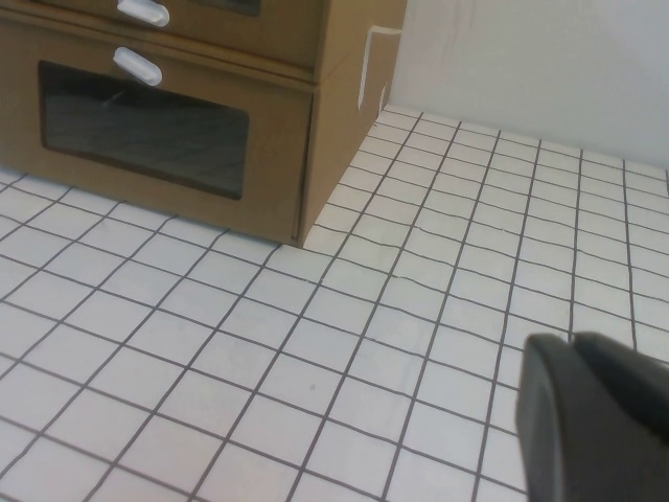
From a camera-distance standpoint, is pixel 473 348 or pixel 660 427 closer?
pixel 660 427

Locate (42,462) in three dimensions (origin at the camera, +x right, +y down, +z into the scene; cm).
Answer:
(-15.5, 11.2, 34.8)

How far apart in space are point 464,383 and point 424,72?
460 mm

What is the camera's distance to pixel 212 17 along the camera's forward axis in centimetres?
44.6

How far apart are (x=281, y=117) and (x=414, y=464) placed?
258 mm

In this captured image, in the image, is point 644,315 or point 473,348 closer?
point 473,348

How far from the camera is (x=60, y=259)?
0.48 meters

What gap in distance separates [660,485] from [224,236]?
484 mm

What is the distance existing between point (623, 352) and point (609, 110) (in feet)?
2.33

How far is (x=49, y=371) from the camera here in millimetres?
397

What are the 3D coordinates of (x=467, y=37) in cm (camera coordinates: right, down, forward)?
(16.3, -25.5, 73.4)

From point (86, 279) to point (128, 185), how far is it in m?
0.11

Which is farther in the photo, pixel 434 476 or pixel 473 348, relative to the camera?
pixel 473 348

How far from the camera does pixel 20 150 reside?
55.1 centimetres

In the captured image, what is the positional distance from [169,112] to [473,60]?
403 mm

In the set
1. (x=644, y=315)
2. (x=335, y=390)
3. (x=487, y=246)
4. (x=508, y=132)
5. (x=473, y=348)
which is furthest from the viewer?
(x=508, y=132)

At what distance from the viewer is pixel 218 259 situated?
506mm

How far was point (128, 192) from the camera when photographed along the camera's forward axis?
544 millimetres

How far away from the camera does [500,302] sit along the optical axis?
0.51 metres

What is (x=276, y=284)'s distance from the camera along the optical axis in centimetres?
48.9

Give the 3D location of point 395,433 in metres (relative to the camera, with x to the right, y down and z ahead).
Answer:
(0.043, 0.108, 0.390)

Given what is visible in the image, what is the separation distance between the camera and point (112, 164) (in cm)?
53.6

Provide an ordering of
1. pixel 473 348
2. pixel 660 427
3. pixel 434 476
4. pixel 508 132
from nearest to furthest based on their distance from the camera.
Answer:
pixel 660 427 → pixel 434 476 → pixel 473 348 → pixel 508 132
